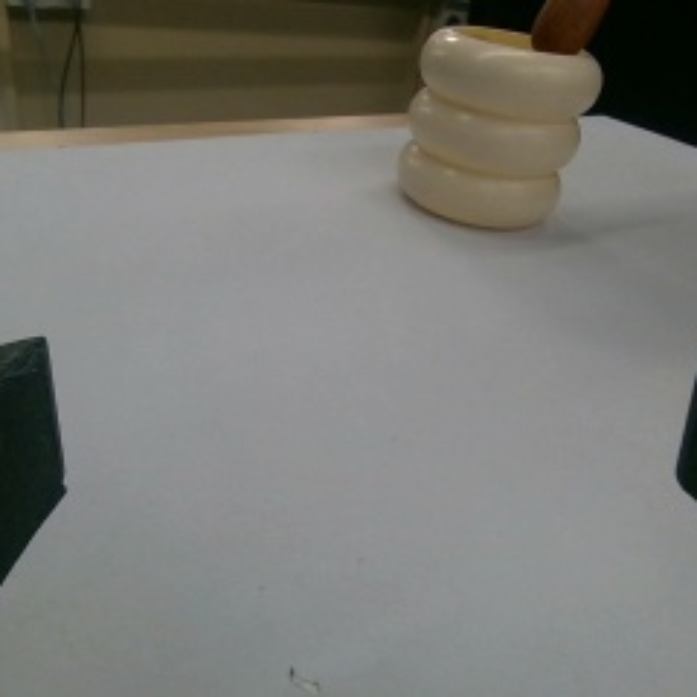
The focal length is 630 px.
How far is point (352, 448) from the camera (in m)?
0.207
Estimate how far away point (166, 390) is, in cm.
21.9
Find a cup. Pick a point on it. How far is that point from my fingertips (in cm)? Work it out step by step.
Where the fingertips would meet: at (358, 360), depth ≈ 11.2 cm
Cup: at (495, 129), depth ≈ 34.8 cm
Ahead = object depth − fingertip depth = 34.8 − 11.2 = 23.6 cm
Right of the fingertips ≈ 9.7 cm
Down from the fingertips ≈ -12.4 cm
Straight-line distance = √(ahead² + right² + down²) = √(23.6² + 9.7² + (-12.4)²) = 28.4 cm
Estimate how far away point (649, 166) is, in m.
0.541
